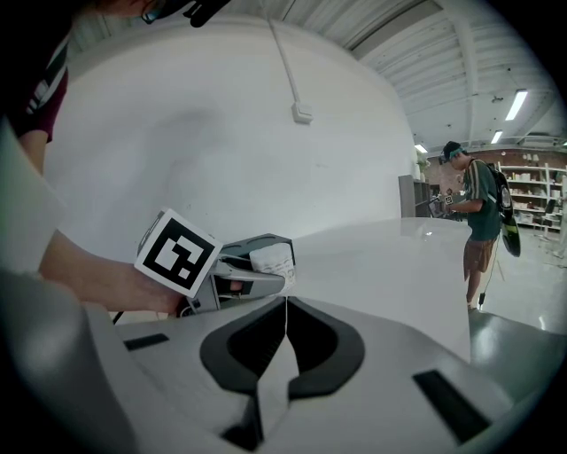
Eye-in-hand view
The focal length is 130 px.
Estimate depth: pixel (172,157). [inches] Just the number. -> 14.2
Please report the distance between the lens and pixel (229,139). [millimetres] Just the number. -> 436
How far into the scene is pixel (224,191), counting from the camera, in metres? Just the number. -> 0.453
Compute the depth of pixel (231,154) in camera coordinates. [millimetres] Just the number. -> 446
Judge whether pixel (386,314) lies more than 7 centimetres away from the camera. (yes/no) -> Yes.
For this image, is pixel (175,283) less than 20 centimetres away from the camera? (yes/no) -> Yes.
